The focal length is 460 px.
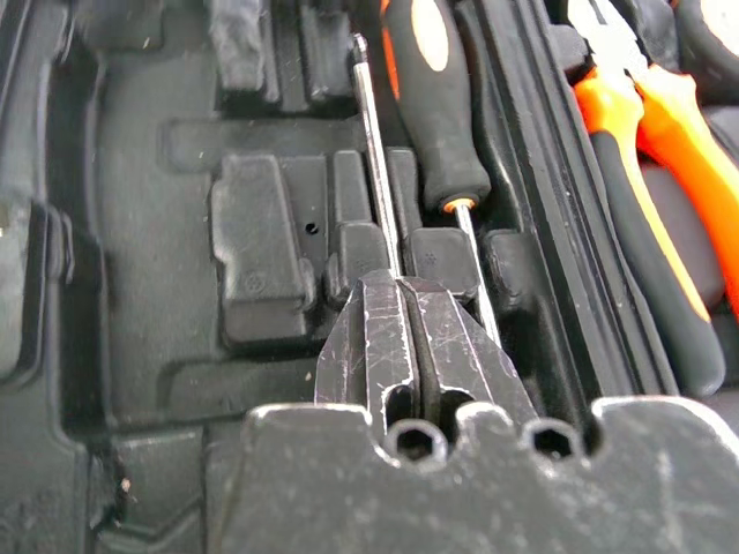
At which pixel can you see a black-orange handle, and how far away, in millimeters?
[432, 105], 134 millimeters

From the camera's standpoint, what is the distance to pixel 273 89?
139mm

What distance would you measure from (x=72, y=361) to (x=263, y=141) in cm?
8.1

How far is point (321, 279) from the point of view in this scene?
11.8 centimetres

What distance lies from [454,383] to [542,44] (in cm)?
12.6

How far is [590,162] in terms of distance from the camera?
0.423 feet

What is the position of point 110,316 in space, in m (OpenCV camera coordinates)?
(-0.066, 0.011, 0.117)

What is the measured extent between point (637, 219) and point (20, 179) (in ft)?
0.517

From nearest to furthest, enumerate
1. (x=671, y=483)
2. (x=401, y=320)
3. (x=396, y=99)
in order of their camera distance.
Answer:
(x=671, y=483), (x=401, y=320), (x=396, y=99)

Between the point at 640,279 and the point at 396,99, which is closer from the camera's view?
the point at 640,279

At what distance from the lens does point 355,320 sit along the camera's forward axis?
0.259ft

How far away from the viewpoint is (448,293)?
0.085 metres

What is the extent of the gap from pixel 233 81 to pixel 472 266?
3.40 inches

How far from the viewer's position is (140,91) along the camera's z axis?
0.465 ft

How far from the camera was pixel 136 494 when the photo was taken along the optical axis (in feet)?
0.320

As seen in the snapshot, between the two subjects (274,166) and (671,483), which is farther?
(274,166)

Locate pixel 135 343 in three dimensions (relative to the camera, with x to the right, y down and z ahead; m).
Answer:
(-0.059, 0.018, 0.116)

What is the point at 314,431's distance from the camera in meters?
0.050
